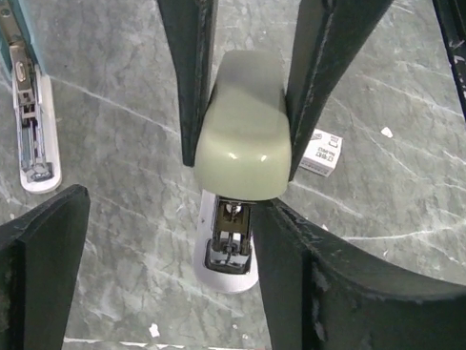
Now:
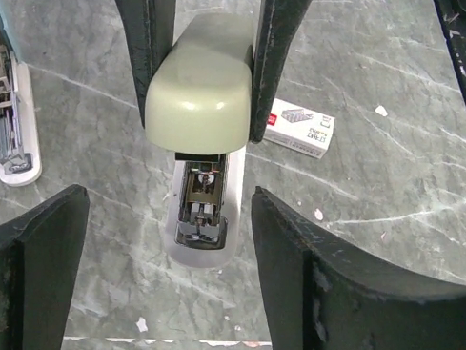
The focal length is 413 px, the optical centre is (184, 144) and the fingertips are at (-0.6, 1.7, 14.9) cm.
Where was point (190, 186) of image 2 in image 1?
[220, 216]
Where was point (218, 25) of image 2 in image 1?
[252, 67]
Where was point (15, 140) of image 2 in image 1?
[38, 150]
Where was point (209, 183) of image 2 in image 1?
[236, 213]
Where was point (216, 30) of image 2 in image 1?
[251, 74]
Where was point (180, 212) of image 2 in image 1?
[211, 239]
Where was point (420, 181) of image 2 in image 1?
[422, 201]
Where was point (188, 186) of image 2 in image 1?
[219, 217]
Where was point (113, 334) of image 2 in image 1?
[127, 338]
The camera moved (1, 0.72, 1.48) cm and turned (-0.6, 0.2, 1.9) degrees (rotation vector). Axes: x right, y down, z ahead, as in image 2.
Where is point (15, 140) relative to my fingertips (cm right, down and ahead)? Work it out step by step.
Match in image 1: (38, 150)
Lens distortion: small
Without the rotation = (38, 150) rotated by (0.6, -0.2, -1.9) degrees = (37, 151)
Shift in x = 37 - 15 = 22 px
Pixels from centre = 37 - 184 = -147 px
Depth = (focal length · move right - pixels from centre · move ahead) / shift = (413 · 1 - (-147) · 1.48) / 22 = (413 - (-217.56)) / 22 = 630.56 / 22 = 28.7 cm
Right of the camera = (x - centre x) · depth / focal length = (15 - 184) · 28.7 / 413 = -11.7 cm
Down from the camera = (y - centre y) · depth / focal length = (140 - 144) · 28.7 / 413 = -0.3 cm
Offset = (right, down, depth) - fingertips = (-11.7, -0.3, 28.7) - (-0.6, 1.7, 14.9) = (-11.1, -2.0, 13.8) cm
Between the fingers? no
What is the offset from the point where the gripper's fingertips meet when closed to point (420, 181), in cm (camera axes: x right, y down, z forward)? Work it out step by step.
Match in image 1: (422, 201)
Lens distortion: small
Without the rotation = (422, 201) rotated by (0.6, -0.2, -1.9) degrees = (421, 189)
Shift in y = 189 - 181 = 8 px, too small to triangulate
Estimated depth ≈ 30.7 cm
Right of the camera ≈ 17.7 cm
Down from the camera ≈ 2.8 cm
Offset = (right, down, depth) - fingertips = (17.7, 2.8, 30.7) - (-0.6, 1.7, 14.9) = (18.3, 1.1, 15.8) cm
Between the fingers? no
